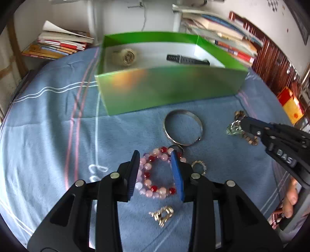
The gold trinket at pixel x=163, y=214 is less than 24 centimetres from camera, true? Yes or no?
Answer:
yes
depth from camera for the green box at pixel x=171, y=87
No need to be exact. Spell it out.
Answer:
sixteen centimetres
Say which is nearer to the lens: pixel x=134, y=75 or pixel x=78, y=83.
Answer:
pixel x=134, y=75
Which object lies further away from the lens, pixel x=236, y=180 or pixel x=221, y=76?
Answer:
pixel x=221, y=76
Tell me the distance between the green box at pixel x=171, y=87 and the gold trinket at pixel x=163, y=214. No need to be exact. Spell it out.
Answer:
sixteen centimetres
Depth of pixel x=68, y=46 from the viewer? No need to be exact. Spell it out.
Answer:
twenty-seven centimetres
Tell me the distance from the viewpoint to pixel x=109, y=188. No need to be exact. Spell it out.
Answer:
six centimetres
